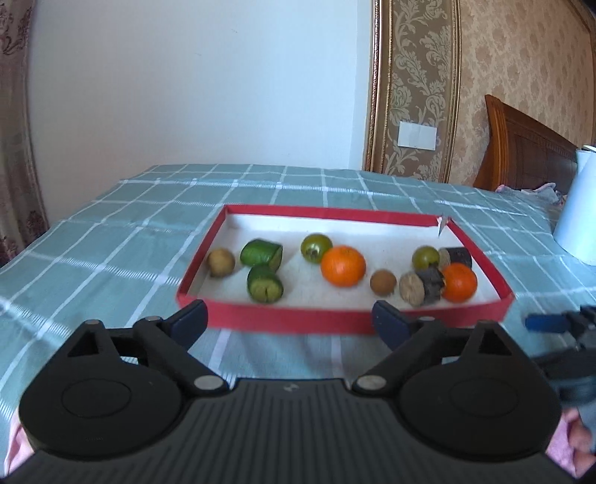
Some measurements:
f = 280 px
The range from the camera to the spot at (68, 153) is 71.0 centimetres.
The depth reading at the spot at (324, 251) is 28.1 centimetres.
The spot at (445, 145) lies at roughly 90.0 centimetres from the camera.
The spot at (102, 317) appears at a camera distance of 20.4 centimetres.
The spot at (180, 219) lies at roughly 39.0 centimetres from the camera.
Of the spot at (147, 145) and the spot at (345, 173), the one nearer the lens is the spot at (345, 173).
